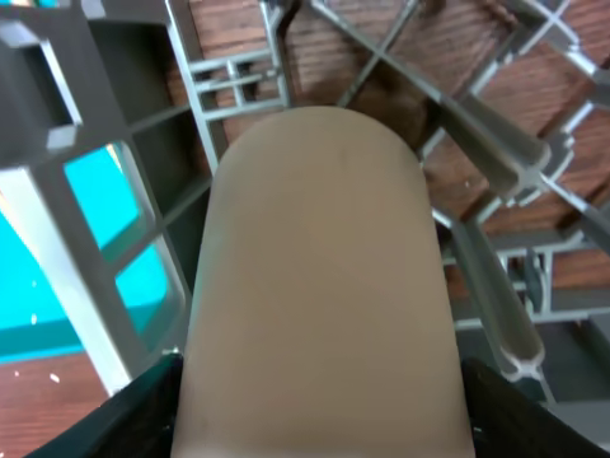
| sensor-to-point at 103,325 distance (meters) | 0.106 |
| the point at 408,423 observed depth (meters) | 0.065 |
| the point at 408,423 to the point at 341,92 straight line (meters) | 0.130 |
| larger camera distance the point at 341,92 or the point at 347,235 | point at 341,92 |
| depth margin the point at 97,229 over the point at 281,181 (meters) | 0.117 |
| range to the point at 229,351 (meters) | 0.073 |
